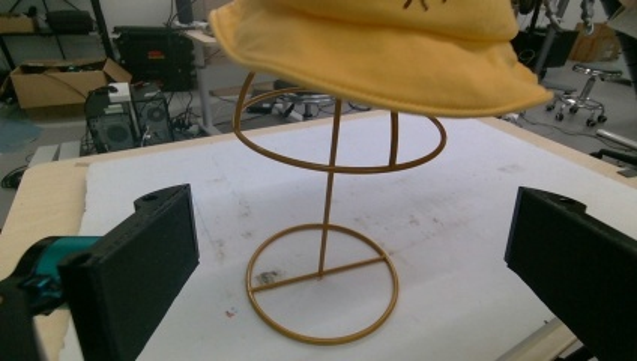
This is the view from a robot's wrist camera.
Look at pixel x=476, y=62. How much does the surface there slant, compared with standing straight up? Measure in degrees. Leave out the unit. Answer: 47
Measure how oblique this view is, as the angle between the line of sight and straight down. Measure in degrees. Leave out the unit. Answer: 58
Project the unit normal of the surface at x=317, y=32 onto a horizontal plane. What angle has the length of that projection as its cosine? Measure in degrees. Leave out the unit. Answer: 48
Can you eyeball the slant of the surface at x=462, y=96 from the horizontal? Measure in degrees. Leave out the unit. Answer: 62
